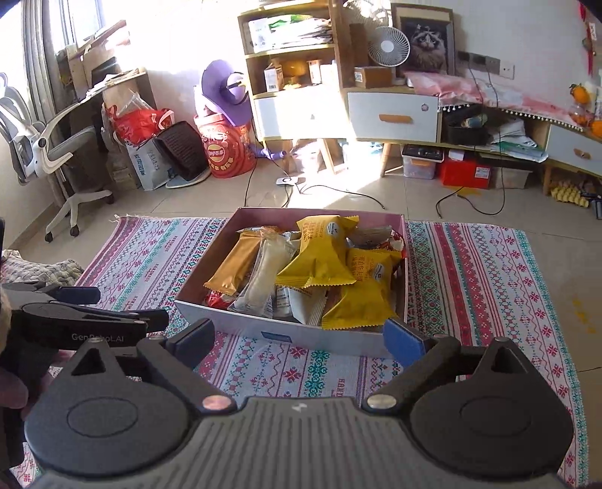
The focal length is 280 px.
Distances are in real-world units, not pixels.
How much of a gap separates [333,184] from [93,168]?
1.67 metres

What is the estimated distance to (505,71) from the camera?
84.0 centimetres

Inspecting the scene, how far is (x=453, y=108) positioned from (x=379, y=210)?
525 mm

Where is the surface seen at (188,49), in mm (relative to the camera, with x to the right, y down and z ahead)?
(-611, -1147, 1148)

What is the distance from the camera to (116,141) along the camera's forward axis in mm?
1311

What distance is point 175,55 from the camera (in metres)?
1.18

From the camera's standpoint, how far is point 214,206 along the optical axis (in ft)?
3.95

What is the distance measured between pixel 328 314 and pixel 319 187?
101.0 centimetres

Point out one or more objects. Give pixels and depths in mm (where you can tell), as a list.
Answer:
- patterned cloth [469, 271]: 332 mm
- golden-brown bar [235, 269]: 325 mm
- pale wrapped bar [263, 274]: 311 mm
- low cabinet [392, 117]: 968 mm
- office chair [49, 150]
- shallow cardboard box [226, 320]: 287 mm

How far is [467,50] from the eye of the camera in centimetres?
85.0

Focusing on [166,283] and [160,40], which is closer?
[166,283]

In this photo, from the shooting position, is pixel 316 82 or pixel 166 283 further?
pixel 316 82

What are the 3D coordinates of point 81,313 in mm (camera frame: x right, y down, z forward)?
(-135, 36, 133)

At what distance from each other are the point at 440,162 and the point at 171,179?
1.41m

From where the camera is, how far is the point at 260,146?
1.39 metres

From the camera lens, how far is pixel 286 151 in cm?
123.0

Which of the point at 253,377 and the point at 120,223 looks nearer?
the point at 253,377

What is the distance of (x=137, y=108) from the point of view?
4.055ft
